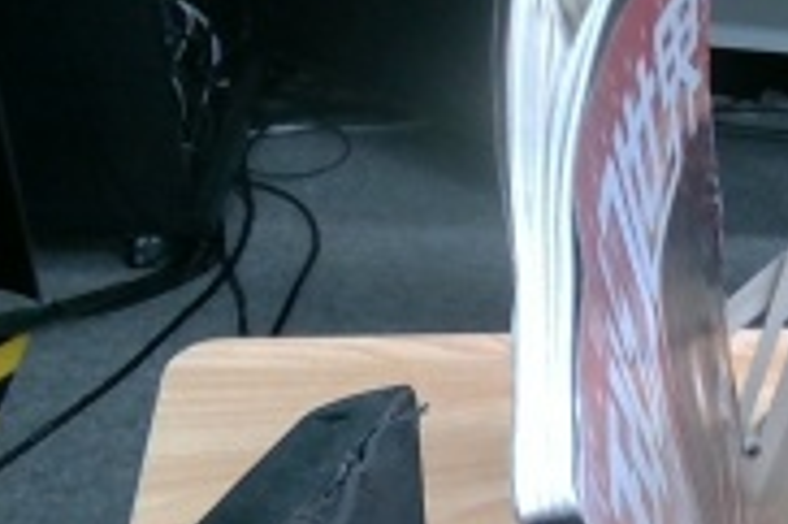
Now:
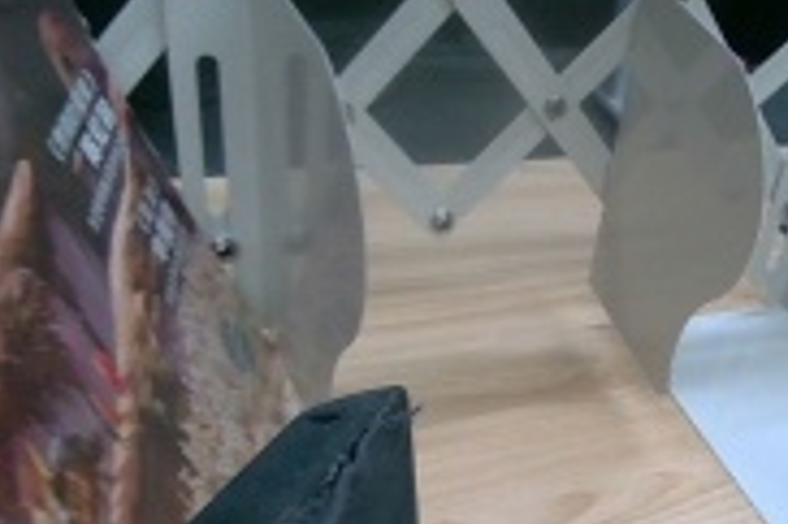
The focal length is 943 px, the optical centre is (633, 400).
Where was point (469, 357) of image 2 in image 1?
out of view
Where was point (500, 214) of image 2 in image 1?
out of view
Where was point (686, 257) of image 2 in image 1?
out of view
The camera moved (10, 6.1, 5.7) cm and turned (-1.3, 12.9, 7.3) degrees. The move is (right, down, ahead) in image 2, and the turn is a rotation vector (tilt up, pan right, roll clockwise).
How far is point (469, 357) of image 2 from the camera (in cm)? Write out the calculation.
Same point in image 1: out of view, so can't triangulate
Depth by eye ≈ 38.5 cm
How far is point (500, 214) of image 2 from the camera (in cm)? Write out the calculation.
Same point in image 1: out of view, so can't triangulate
Depth by eye ≈ 47.0 cm
